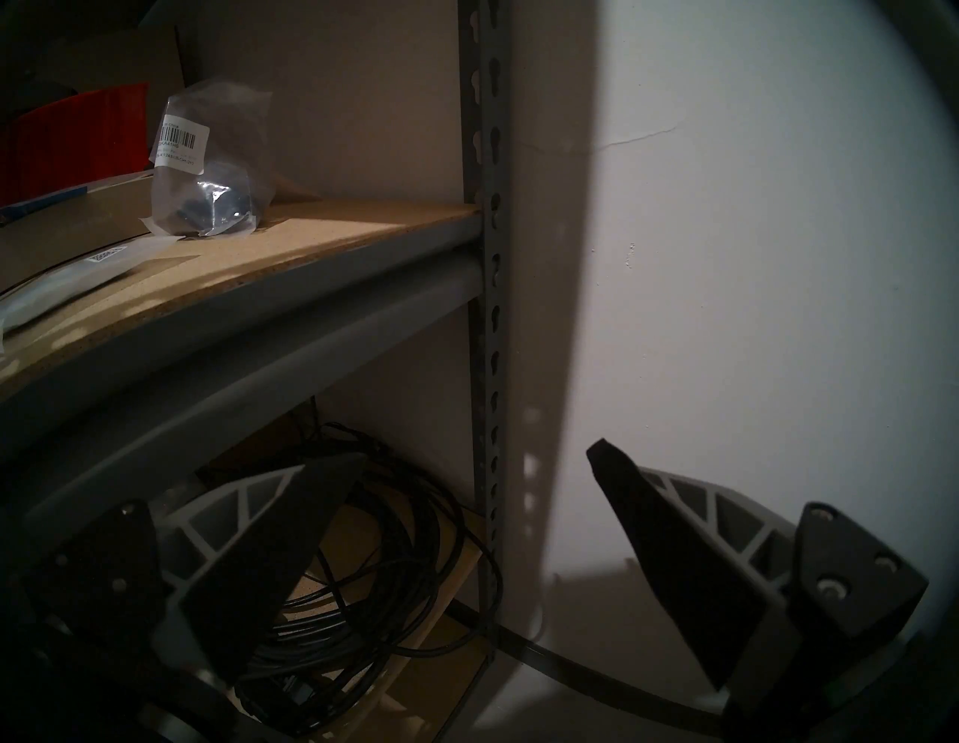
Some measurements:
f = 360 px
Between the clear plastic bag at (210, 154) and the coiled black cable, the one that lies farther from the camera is the coiled black cable.
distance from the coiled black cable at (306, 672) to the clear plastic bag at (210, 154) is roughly 40.7 centimeters
